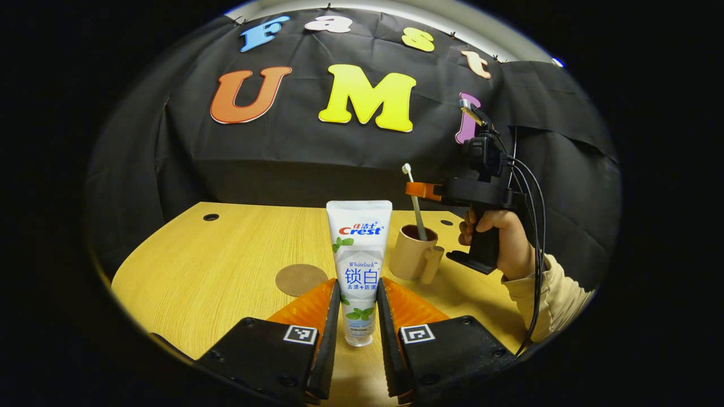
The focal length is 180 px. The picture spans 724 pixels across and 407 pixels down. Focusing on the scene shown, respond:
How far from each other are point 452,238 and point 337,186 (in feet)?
1.427

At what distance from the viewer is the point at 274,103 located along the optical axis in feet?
1.488

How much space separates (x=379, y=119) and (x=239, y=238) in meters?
0.601

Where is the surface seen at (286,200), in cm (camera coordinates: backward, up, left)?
(-59.4, 2.7, 26.0)

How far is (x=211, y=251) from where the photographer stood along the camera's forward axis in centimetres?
28.4

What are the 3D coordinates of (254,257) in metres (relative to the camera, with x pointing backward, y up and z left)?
(-0.313, -0.117, 0.219)

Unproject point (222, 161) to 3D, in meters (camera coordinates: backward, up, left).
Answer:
(-0.456, 0.172, 0.461)

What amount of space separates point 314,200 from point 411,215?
376 millimetres

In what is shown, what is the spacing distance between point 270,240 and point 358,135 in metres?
0.462

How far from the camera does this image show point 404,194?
0.704 meters

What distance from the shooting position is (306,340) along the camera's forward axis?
5.5 cm

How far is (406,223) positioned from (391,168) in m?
0.228

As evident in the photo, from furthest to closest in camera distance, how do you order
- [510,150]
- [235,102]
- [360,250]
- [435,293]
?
[510,150] > [235,102] > [435,293] > [360,250]

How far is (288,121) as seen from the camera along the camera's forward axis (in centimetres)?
49.2

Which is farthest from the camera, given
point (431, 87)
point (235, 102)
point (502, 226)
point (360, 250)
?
point (431, 87)

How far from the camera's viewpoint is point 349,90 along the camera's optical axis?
503 millimetres

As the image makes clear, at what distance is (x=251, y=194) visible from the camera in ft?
1.791

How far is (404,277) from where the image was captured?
0.317m

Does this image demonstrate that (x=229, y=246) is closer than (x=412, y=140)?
Yes

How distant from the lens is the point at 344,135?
562 millimetres

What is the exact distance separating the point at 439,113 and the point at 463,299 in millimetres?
716

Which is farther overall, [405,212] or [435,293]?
[405,212]

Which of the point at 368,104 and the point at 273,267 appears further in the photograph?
the point at 368,104
